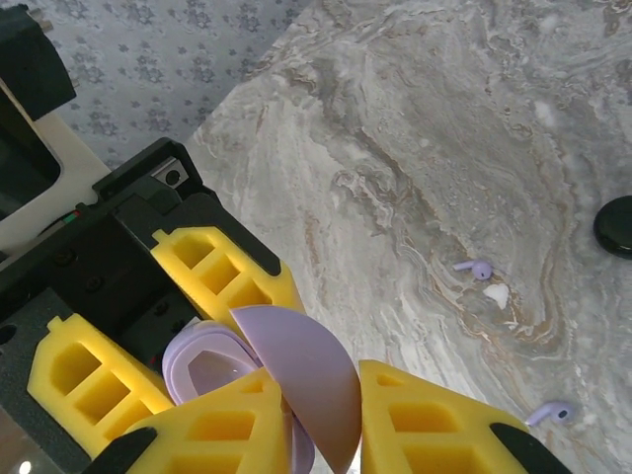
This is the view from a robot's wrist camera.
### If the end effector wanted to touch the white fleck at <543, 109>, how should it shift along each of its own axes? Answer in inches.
right by 8.5 inches, then up by 1.1 inches, then forward by 12.2 inches

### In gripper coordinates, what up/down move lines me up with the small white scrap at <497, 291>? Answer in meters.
down by 0.109 meters

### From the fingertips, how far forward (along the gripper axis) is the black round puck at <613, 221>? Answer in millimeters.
192 millimeters

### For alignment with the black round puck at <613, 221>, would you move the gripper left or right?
right

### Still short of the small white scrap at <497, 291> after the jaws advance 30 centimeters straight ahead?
no

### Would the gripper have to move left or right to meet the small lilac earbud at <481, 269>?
right

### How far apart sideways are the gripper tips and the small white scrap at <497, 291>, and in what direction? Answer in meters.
right by 0.153 meters

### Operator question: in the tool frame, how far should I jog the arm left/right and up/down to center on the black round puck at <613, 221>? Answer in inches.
right by 8.7 inches, then down by 1.5 inches

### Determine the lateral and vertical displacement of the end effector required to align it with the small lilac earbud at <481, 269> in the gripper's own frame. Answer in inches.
right by 5.5 inches, then down by 3.7 inches

